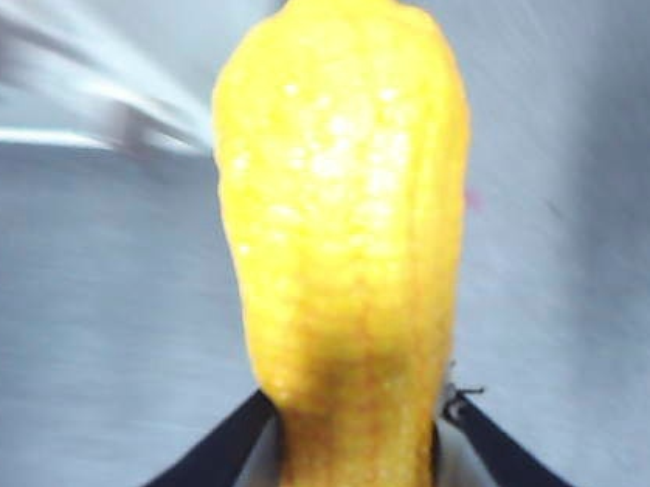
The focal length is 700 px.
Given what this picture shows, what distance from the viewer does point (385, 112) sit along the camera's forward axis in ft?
0.339

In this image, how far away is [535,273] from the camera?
305 mm

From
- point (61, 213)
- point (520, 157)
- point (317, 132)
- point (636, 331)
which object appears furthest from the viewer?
point (61, 213)

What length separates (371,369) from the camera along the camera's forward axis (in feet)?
0.389

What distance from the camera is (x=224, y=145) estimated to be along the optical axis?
0.365 feet

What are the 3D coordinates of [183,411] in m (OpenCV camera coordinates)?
(-0.068, 0.081, 0.337)

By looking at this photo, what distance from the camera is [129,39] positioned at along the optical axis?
21.5 cm

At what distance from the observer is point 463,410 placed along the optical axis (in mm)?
128

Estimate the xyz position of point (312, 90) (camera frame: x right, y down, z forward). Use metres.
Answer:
(-0.002, -0.022, 0.104)

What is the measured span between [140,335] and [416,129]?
0.276m

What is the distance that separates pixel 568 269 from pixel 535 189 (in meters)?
0.039

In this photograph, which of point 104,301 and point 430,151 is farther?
point 104,301

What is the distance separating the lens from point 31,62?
21.1 cm

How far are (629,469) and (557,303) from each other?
73 mm

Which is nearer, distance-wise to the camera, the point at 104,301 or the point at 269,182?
the point at 269,182

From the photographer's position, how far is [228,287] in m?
0.343

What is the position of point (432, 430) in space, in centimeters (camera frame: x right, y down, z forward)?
(2.0, 3.5, 12.9)

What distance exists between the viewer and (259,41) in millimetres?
109

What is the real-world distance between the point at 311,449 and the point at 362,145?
0.058 m

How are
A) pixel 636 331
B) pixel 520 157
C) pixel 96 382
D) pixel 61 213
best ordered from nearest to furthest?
pixel 636 331 → pixel 520 157 → pixel 96 382 → pixel 61 213

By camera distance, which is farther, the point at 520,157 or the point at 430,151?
the point at 520,157

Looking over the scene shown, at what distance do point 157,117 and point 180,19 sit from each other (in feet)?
0.162

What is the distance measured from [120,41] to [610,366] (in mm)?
226
